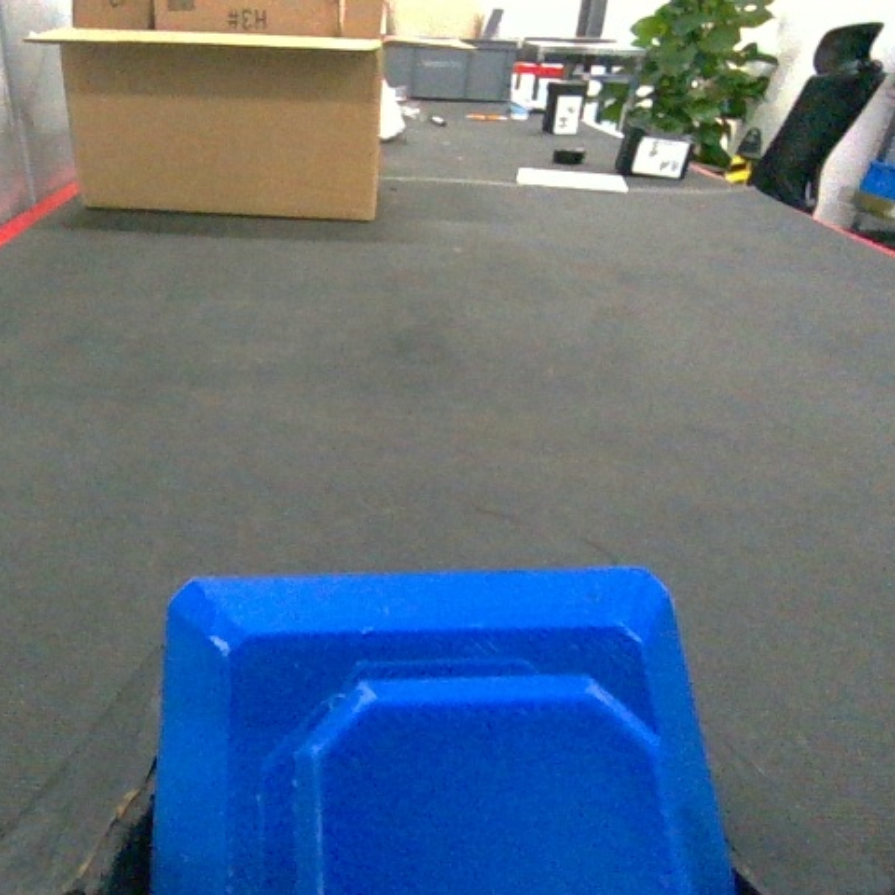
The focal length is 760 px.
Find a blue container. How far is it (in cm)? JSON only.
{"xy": [455, 731], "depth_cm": 6.1}
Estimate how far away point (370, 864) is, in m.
0.06
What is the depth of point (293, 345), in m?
0.75
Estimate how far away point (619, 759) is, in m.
0.06
